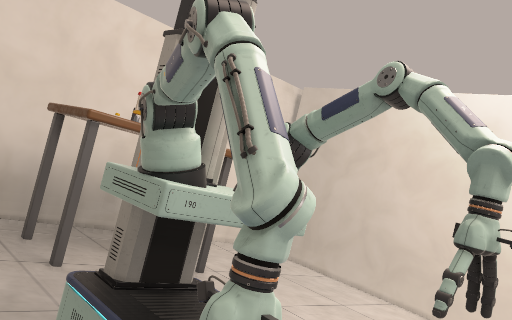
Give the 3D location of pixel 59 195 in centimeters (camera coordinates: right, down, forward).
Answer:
(-134.0, 24.2, 313.2)

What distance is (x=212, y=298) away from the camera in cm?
52.3

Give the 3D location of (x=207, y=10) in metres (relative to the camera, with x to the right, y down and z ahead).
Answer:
(-0.075, -0.232, 0.713)

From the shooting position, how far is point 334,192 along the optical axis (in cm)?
392.0

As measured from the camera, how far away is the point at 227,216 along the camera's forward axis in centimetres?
114.6

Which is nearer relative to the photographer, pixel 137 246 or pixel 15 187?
pixel 137 246

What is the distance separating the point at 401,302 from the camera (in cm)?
330.3

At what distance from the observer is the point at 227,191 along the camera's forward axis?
1.264 m

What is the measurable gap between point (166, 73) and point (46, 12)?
2397 millimetres

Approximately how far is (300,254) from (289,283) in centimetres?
89.7

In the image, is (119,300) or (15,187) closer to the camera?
(119,300)

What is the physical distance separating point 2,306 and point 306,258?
274.3 centimetres

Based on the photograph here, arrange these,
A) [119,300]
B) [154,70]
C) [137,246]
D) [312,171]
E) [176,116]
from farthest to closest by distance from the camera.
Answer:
[312,171] > [154,70] > [137,246] > [119,300] > [176,116]

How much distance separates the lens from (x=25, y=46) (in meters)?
2.859

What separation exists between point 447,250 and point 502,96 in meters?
1.106

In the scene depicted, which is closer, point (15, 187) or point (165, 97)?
point (165, 97)

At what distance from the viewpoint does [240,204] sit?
53.3 cm

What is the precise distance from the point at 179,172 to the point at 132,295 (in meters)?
0.415

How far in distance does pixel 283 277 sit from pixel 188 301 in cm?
204.9

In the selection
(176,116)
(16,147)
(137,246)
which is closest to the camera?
(176,116)

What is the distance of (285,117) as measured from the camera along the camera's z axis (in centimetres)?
446.5

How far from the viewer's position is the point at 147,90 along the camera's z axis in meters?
1.078

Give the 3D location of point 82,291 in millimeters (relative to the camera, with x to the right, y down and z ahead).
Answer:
(-462, 350, 1223)
